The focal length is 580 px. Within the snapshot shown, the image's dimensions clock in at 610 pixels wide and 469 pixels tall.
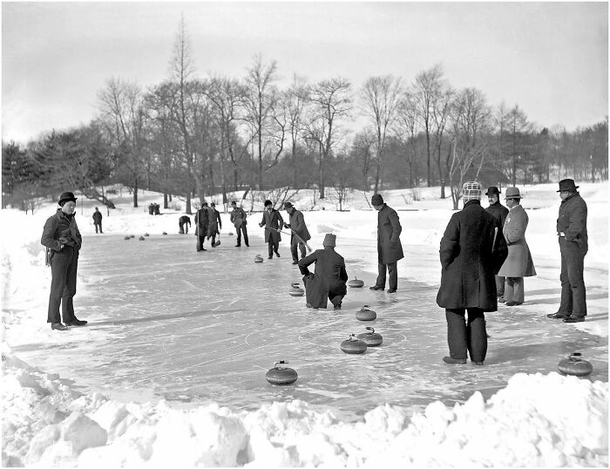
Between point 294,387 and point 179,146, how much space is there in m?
30.0

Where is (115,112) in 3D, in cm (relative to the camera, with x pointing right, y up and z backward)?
(-1348, 871, -4100)

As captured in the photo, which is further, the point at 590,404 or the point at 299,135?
the point at 299,135

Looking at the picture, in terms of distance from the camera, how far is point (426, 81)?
35188 millimetres

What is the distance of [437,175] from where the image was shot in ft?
148

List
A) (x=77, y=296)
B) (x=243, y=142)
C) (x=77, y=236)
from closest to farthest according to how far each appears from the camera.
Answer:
(x=77, y=236)
(x=77, y=296)
(x=243, y=142)

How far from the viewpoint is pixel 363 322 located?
6969 mm

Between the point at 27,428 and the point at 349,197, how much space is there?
34410mm

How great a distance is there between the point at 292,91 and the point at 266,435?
23.7 m

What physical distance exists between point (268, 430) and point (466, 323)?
265 centimetres

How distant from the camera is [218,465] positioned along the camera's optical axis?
3061mm

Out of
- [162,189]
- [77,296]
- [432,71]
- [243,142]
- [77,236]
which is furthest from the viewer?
[162,189]

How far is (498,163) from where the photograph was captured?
4478 cm

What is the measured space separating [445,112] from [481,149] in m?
4.57

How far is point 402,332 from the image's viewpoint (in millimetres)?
6438

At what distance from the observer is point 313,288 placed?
7.86 metres

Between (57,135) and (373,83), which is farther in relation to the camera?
(57,135)

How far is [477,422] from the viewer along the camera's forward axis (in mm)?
3338

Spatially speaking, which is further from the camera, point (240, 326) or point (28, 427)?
point (240, 326)

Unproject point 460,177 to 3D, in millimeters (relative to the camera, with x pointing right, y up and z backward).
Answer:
(10888, 3995, -40344)

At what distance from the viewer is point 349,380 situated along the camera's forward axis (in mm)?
4656

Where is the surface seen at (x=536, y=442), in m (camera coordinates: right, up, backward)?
(1.28, -1.15, -3.18)

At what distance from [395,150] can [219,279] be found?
96.7 ft
